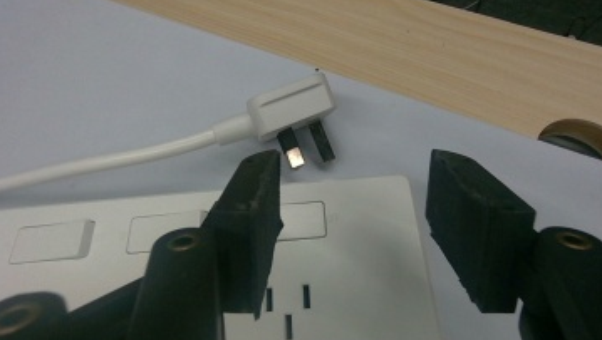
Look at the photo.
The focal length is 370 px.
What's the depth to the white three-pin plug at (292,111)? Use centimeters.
14.8
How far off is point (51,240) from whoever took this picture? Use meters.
0.142
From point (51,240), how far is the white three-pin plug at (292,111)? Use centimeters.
10.3
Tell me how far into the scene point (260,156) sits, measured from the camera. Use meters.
0.097
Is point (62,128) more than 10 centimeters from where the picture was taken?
Yes.
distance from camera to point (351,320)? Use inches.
4.7
